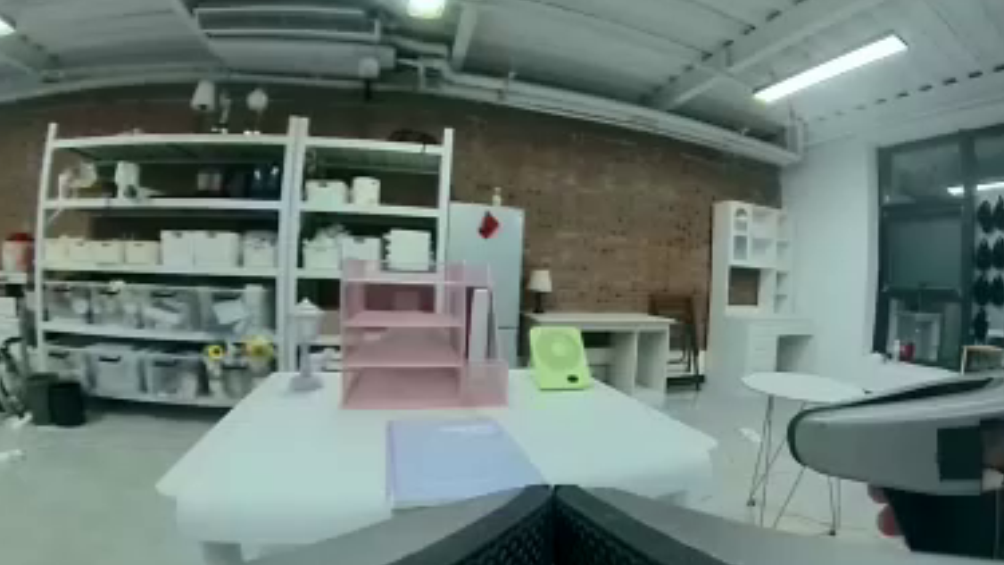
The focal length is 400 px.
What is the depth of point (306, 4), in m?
2.065
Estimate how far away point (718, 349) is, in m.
3.831
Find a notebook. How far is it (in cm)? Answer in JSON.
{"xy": [459, 456], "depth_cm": 52.7}
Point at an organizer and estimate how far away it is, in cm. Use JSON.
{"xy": [402, 341], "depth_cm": 75.9}
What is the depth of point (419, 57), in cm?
272.9
